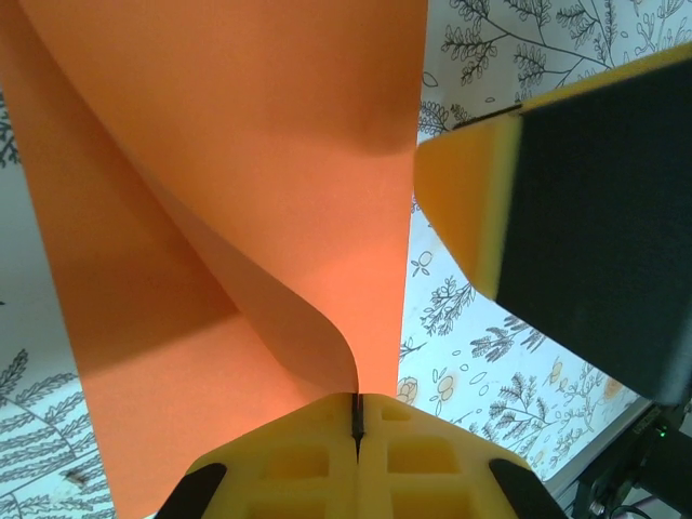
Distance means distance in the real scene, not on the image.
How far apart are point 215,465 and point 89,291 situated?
0.167 feet

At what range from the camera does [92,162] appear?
0.083 m

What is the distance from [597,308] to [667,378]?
0.016 meters

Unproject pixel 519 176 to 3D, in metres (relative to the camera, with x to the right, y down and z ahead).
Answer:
(0.029, -0.014, 0.072)

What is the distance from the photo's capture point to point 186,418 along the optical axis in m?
0.112

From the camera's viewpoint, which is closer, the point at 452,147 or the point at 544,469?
the point at 452,147

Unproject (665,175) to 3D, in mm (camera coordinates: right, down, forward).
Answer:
(46, -12, 60)

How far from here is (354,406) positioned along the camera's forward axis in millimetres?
83

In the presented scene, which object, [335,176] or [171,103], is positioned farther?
[335,176]

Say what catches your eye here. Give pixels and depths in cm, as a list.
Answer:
- orange sheet [216, 162]: 9.6 cm

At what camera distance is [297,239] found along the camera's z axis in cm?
11.3

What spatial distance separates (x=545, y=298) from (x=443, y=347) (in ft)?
0.322

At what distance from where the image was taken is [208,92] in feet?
0.298

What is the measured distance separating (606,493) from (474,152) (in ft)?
1.354

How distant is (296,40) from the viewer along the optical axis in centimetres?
9.8

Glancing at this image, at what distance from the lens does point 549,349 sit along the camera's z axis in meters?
0.229

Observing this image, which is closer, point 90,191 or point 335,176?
point 90,191

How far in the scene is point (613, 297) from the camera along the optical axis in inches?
2.76
